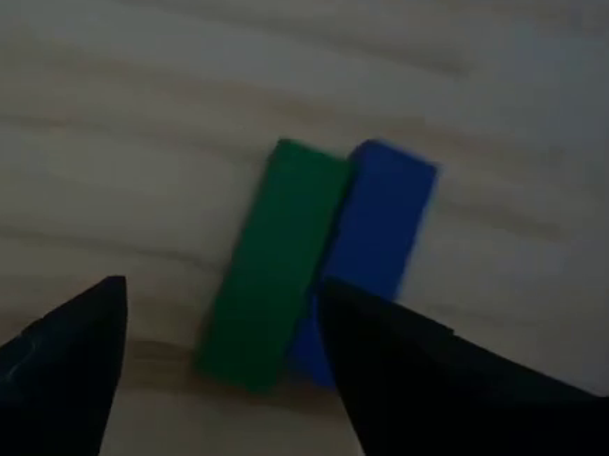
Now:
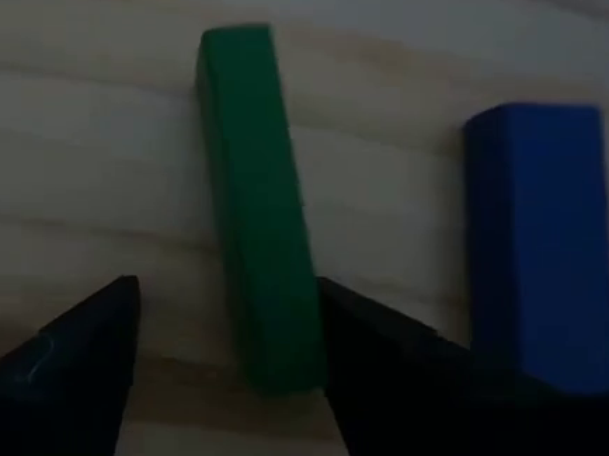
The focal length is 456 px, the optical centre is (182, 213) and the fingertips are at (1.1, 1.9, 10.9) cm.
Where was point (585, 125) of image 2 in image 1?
[420, 174]
